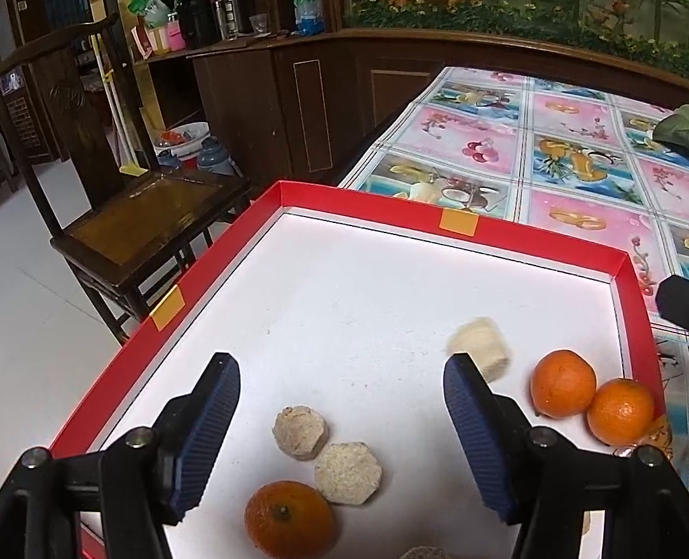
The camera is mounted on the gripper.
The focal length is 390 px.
By how much does the camera's distance to pixel [381, 8] exceed its distance to pixel [392, 173] (cm)?
83.0 cm

Need the camera-distance difference: pixel [264, 155] minus pixel [185, 201]. In cm, please.
67.6 cm

Are the camera and the shallow red cardboard tray at [537, 237] separated by more than 10 cm? True or false?
True

What's farther from the viewpoint: pixel [221, 291] or pixel [400, 11]?
Pixel [400, 11]

What is the distance between the camera and pixel [443, 319] (cm)?
21.6 cm

how far apart pixel [264, 155] and the shallow red cardboard tray at [537, 237]
In cm, please.
148.9 cm

